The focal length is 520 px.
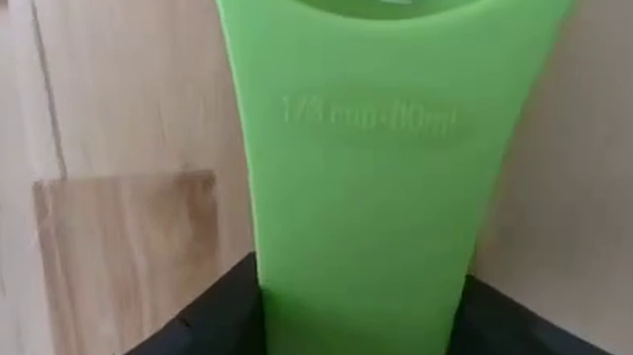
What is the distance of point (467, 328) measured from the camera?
0.077 meters

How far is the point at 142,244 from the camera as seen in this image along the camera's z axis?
12.1 centimetres

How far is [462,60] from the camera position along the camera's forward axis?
0.064 m

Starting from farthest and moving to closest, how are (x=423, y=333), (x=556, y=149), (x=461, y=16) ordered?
(x=556, y=149)
(x=423, y=333)
(x=461, y=16)

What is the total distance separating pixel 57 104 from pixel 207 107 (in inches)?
1.39

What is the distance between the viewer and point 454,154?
70 mm

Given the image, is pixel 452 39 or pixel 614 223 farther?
pixel 614 223

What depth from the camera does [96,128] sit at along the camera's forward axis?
118 millimetres

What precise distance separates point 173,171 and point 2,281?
0.171ft

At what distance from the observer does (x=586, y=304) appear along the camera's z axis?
0.115 meters

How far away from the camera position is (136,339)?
12.4 cm

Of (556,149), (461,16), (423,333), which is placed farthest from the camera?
(556,149)

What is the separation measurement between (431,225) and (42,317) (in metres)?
0.101

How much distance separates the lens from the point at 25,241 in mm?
123

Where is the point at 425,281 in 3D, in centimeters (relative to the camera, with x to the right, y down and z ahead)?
(1.6, 1.6, 8.0)

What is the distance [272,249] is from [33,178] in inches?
2.86

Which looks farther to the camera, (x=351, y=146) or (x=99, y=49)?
(x=99, y=49)

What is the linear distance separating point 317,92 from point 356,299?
0.034 metres

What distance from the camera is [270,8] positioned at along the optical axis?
0.212 ft

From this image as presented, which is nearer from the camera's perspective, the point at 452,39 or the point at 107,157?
the point at 452,39

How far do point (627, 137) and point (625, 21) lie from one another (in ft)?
0.078

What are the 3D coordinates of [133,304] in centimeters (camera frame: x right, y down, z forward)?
(-4.4, 3.0, 12.3)

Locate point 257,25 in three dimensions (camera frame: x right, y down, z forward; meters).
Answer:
(-0.007, -0.019, 0.066)
